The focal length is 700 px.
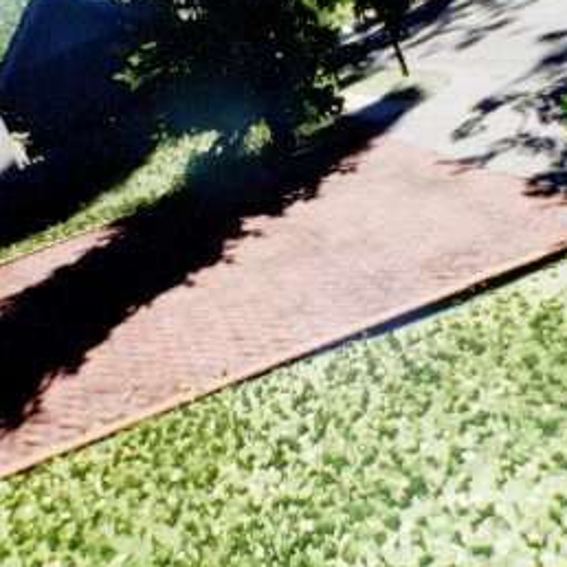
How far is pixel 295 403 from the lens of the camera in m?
7.09

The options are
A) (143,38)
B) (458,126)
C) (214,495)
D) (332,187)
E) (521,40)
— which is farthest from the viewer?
(521,40)

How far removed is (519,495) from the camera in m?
5.19

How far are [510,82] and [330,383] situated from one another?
12060 millimetres

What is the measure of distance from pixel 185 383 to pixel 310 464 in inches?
98.9

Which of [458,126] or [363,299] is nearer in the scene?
[363,299]

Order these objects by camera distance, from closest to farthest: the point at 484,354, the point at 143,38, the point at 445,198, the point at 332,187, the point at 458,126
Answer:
the point at 484,354 < the point at 445,198 < the point at 332,187 < the point at 458,126 < the point at 143,38

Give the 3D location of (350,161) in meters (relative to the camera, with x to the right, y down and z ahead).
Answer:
(1.52, -2.81, 15.69)

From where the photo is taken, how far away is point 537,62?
17.1 metres

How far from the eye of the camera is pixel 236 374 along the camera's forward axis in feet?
26.4

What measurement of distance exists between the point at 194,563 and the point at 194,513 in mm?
673

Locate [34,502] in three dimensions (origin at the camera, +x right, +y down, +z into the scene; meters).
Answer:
(-2.36, 2.03, 6.88)

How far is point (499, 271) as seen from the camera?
8460mm

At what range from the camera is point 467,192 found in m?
11.6

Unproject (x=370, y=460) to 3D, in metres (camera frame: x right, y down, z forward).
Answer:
(0.72, 1.44, 6.02)

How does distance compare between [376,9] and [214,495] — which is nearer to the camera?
[214,495]

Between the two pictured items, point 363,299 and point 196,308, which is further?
point 196,308

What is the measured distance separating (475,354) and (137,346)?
4715 millimetres

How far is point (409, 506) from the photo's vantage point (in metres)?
5.42

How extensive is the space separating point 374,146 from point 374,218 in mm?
5146

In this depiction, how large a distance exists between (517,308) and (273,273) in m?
4.01

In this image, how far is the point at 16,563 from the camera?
242 inches

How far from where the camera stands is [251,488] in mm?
6123
